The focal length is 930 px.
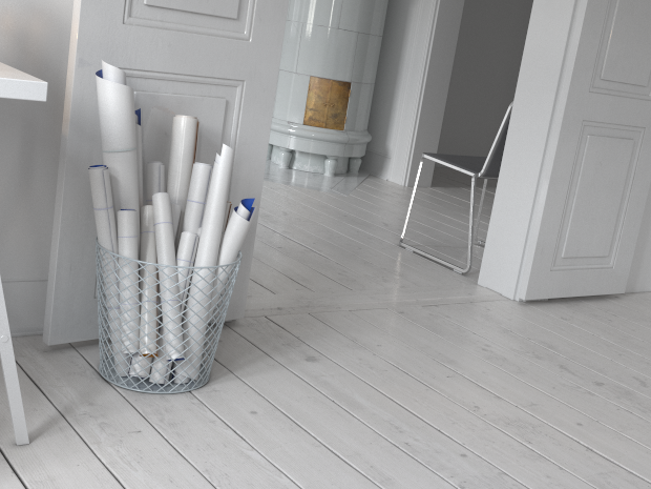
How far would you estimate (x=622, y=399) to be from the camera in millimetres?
2854

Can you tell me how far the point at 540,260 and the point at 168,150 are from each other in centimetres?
174

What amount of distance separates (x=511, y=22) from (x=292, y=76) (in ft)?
7.88

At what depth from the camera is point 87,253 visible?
2.53 metres

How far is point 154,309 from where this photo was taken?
2.40 meters

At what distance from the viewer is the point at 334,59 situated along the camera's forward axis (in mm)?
5920

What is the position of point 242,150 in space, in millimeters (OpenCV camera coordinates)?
(-248, -279, 2801)

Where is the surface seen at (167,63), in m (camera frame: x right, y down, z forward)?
(-0.42, -0.49, 2.54)

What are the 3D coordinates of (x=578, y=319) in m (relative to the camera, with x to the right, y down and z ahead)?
(1.01, 0.30, 3.68)

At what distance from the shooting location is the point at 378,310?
3.38 meters

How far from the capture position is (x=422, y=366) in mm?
2876

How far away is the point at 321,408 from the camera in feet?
8.04

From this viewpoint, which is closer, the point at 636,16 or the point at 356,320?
the point at 356,320

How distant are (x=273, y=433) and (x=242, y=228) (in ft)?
1.79

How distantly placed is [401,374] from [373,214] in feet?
7.99

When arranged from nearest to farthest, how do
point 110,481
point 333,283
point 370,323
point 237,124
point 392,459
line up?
1. point 110,481
2. point 392,459
3. point 237,124
4. point 370,323
5. point 333,283

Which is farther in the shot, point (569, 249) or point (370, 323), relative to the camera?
point (569, 249)

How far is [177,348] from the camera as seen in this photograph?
2.38m

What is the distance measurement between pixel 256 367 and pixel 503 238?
1.55 m

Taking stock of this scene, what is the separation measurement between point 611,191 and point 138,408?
238cm

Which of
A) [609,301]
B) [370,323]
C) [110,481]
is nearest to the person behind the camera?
[110,481]

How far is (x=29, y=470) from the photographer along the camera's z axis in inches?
76.1

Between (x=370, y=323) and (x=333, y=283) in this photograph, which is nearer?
(x=370, y=323)
